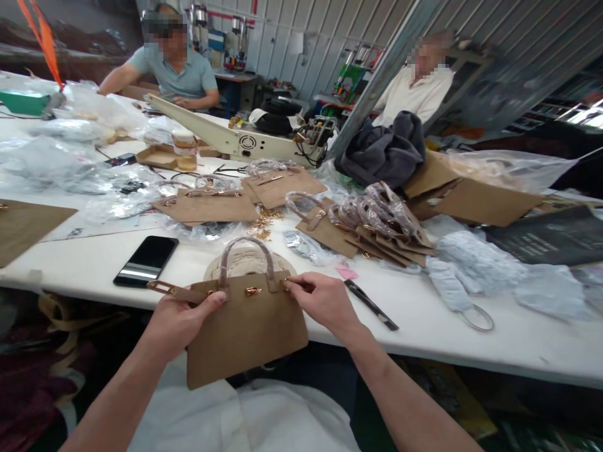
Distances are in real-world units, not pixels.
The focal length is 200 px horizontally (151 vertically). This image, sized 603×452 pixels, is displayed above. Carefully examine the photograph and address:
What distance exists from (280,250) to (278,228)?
0.104 metres

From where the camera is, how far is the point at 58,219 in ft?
1.327

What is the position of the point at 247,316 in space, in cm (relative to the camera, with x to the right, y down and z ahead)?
(-9.4, 21.1, 33.1)

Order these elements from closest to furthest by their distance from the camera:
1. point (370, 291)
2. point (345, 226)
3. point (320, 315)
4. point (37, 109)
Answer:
point (320, 315)
point (370, 291)
point (345, 226)
point (37, 109)

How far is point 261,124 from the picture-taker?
829mm

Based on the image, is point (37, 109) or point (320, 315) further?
point (37, 109)

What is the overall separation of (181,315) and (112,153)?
0.959 meters

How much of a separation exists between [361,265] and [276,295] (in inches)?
12.20

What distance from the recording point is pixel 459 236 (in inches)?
30.01

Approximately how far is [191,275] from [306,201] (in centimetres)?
49.2

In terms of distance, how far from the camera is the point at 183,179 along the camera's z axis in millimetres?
689

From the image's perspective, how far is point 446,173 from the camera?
31.23 inches

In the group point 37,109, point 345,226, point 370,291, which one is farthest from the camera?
point 37,109

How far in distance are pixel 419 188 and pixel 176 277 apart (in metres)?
0.896

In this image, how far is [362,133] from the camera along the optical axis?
772 millimetres

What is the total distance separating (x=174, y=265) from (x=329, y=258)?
394 millimetres

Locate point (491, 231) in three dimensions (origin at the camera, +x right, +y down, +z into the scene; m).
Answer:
(0.761, 0.028, 0.977)

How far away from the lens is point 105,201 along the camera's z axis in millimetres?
472

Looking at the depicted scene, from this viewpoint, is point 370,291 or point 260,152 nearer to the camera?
point 370,291

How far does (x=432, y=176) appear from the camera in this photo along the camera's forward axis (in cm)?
82.9

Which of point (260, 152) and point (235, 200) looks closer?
point (235, 200)

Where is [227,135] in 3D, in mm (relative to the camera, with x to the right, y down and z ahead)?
(-319, -518, 804)

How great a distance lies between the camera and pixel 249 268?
1.455 feet
